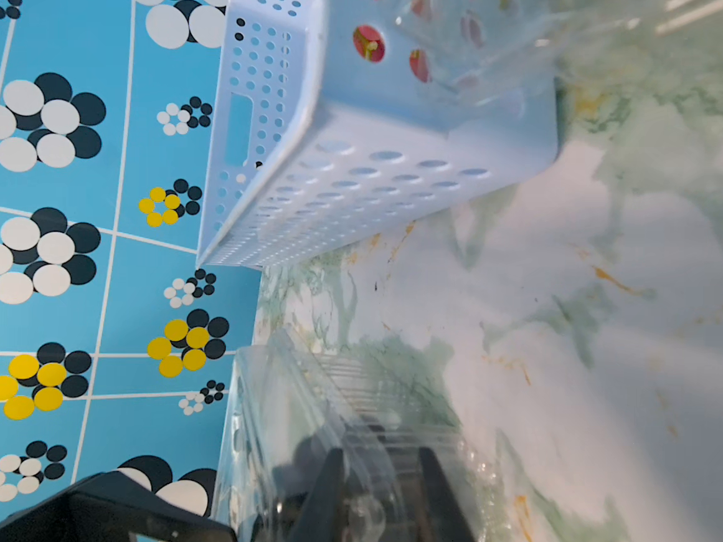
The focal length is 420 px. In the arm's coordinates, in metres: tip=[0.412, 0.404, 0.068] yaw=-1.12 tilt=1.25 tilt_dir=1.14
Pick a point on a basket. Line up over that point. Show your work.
Basket: at (339, 154)
Spot straight below the gripper: (550, 459)
Gap right in the image ≈ 0.005 m (as if seen from straight overhead; perspective puts the point's pixel left of the landing spot)
Gap up in the image ≈ 0.071 m
Image right, in the arm's axes = (cos(yaw), sin(yaw)) = (cos(-1.12), sin(-1.12)) = (0.436, -0.900)
Image up, in the arm's axes = (-sin(yaw), cos(yaw)) = (0.900, 0.436)
Move = gap right * image right + gap up * image up = 0.005 * (0.436, -0.900) + 0.071 * (0.900, 0.436) = (0.066, 0.026) m
Goal = tip + move = (0.412, 0.404) + (0.066, 0.026) = (0.478, 0.430) m
Length of the move = sqrt(0.066^2 + 0.026^2) = 0.071 m
Lined up to begin with (within 0.02 m)? 0.071 >= 0.02, so no
